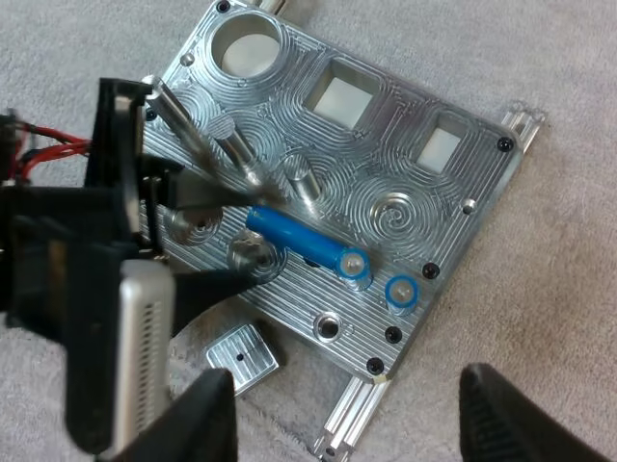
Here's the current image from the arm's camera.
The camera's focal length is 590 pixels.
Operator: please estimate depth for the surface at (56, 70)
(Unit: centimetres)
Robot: around 50.2 cm
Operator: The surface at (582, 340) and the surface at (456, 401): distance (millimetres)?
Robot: around 94 mm
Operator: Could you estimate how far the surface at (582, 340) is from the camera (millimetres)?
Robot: around 398 mm
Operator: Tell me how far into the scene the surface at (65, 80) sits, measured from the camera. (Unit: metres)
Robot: around 0.499 m
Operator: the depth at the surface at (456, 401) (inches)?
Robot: around 15.7 in
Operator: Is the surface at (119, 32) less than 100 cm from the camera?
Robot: yes
